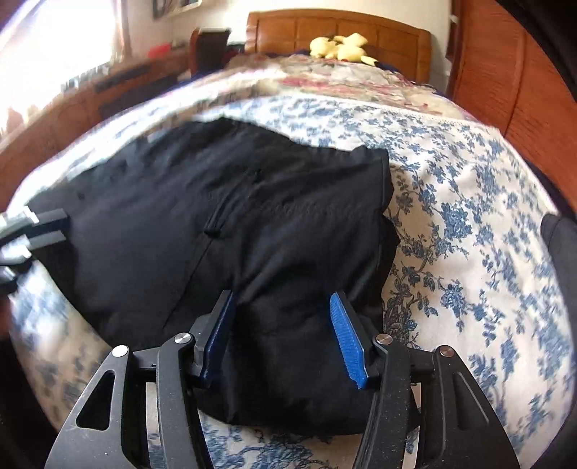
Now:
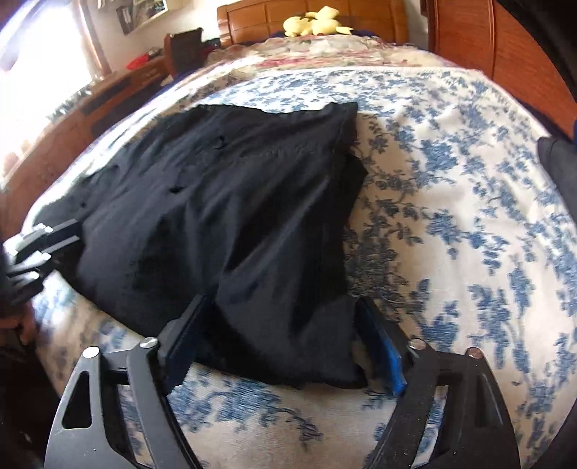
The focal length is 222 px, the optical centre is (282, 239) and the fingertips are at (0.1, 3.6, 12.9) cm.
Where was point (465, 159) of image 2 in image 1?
[478, 228]
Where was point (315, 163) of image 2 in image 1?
[366, 230]
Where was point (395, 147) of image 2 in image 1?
[419, 208]
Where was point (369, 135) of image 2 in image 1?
[396, 192]
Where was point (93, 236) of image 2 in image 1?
[91, 242]
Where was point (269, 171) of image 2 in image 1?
[320, 234]
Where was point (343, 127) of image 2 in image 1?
[384, 186]
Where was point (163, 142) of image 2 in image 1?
[184, 151]
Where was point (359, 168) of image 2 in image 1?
[394, 233]
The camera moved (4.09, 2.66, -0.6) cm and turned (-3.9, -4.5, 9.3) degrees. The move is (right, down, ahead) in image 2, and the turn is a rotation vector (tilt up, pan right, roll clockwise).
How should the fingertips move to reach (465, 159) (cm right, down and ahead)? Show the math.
Same point in image 1: (478, 228)
Lens distortion: too large to triangulate
Estimated depth ≈ 18.4 cm
Right of the camera ≈ 21.7 cm
Down from the camera ≈ -9.5 cm
From the fingertips = (right, down, depth) − fingertips = (21.7, -9.5, 18.4) − (0.1, 3.6, 12.9) = (21.6, -13.1, 5.5) cm
Between the fingers? no
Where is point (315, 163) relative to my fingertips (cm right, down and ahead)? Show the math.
Same point in image 1: (366, 230)
Lens distortion: small
Without the rotation = (366, 230) rotated by (3.9, 4.5, -9.3) degrees = (383, 199)
Disparity in x = 383 − 315 = 68 px
Pixels from centre = 383 − 282 = 101 px
Depth = (focal length × move right − pixels from centre × move ahead) ÷ disparity = (222 × 4.09 − 101 × (-0.6)) ÷ 68 = (907.98 − (-60.6)) ÷ 68 = 968.58 ÷ 68 = 14.2 cm
Right of the camera ≈ 2.2 cm
Down from the camera ≈ -5.1 cm
From the fingertips = (right, down, depth) − fingertips = (2.2, -5.1, 14.2) − (0.1, 3.6, 12.9) = (2.1, -8.7, 1.3) cm
Between the fingers? no
